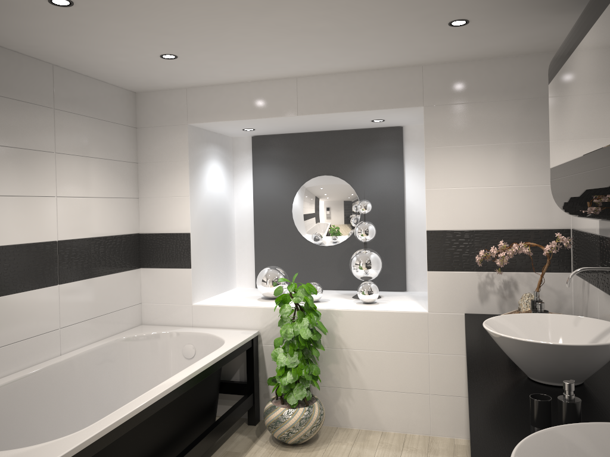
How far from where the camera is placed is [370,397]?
3708 mm

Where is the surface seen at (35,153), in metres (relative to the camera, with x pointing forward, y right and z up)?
(3.19, -1.63, 0.35)

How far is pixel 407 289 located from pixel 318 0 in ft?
8.95

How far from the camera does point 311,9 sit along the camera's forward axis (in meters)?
2.53

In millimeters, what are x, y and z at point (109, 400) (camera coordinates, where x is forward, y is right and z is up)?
(3610, -1334, -1298)

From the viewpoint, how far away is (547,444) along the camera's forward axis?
117 centimetres

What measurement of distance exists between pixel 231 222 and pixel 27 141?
2.02 m

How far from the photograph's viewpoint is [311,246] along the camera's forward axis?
4.67 metres

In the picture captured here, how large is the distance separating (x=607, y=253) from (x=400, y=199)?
204 cm

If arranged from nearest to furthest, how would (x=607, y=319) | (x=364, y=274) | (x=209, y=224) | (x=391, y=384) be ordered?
(x=607, y=319) < (x=391, y=384) < (x=364, y=274) < (x=209, y=224)

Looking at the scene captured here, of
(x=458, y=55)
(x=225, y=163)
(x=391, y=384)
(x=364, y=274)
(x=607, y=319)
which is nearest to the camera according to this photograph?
(x=607, y=319)

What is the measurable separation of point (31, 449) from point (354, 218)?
3.04 metres

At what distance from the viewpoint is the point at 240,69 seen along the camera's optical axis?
142 inches

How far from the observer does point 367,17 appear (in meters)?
2.66

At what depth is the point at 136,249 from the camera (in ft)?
13.7

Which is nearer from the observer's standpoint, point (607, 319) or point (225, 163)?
point (607, 319)

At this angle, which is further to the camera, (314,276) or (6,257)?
(314,276)

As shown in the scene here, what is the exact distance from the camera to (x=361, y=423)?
373cm

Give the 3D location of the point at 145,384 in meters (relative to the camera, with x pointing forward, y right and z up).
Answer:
(3.86, -1.16, -1.27)

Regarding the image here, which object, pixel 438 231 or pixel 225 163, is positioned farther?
pixel 225 163

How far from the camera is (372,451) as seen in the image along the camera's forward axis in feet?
11.1

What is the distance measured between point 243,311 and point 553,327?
2247 mm

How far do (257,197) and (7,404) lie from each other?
8.41 ft
